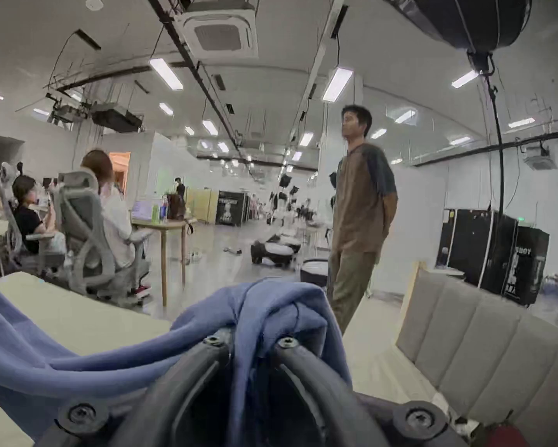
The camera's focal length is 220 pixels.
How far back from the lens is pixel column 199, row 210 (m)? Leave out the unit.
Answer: 6.680
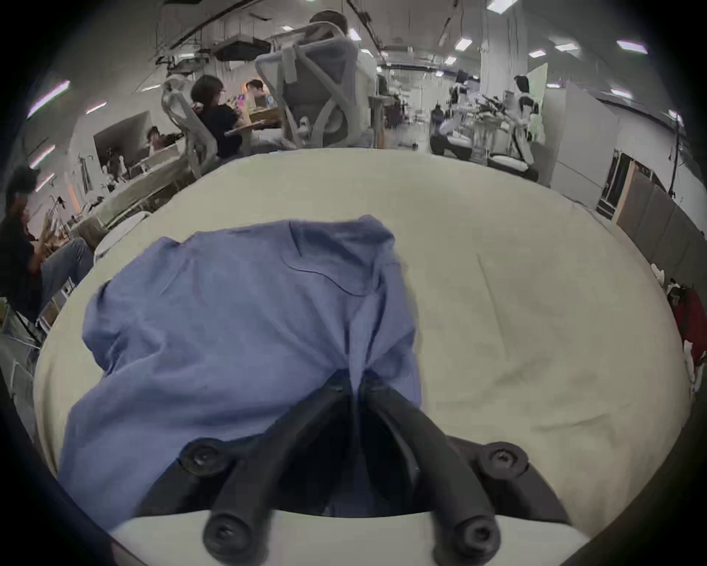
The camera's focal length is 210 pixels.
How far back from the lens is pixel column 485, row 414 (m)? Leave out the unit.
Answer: 0.101
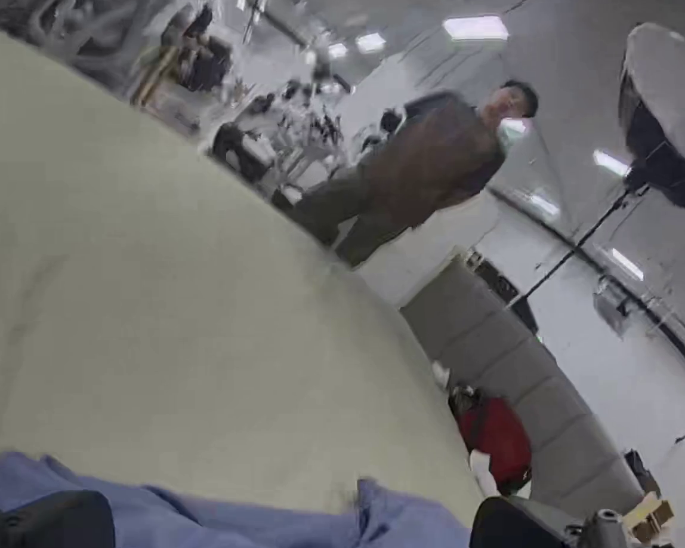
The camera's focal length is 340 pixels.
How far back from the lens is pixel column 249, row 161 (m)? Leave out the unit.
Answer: 3.541
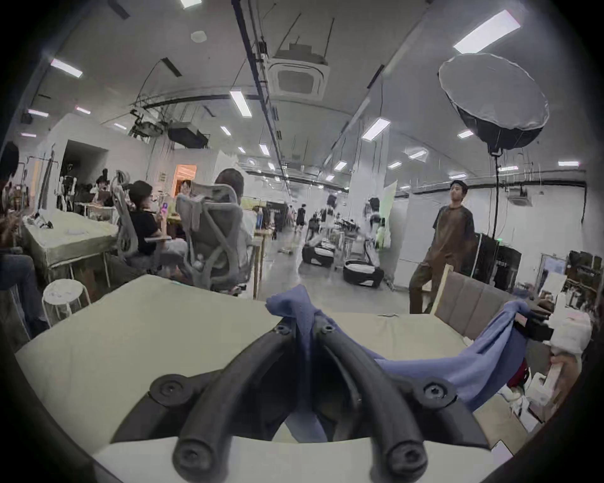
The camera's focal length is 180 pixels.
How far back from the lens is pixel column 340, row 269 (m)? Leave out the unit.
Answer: 3.781
